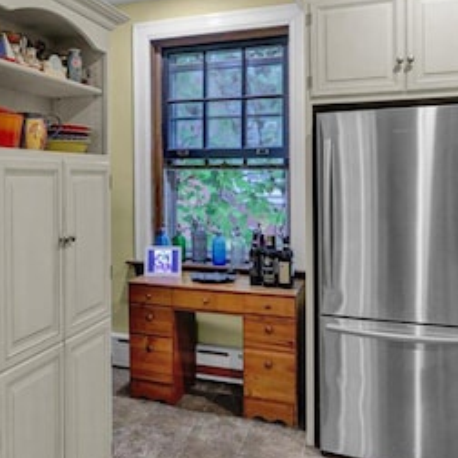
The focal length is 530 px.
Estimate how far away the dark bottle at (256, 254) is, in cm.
338.1
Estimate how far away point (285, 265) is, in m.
3.30
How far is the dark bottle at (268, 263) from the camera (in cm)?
333.6
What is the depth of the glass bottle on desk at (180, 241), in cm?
393.9
